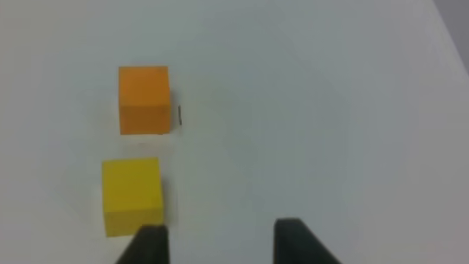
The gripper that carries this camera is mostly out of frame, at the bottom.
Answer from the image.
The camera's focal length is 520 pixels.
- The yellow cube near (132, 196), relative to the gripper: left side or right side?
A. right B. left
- B.
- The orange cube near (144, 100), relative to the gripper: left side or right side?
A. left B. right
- A.
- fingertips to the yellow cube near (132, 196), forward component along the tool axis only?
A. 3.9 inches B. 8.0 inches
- B.
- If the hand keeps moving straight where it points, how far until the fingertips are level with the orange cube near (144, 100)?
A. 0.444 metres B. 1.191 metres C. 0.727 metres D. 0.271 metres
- D.
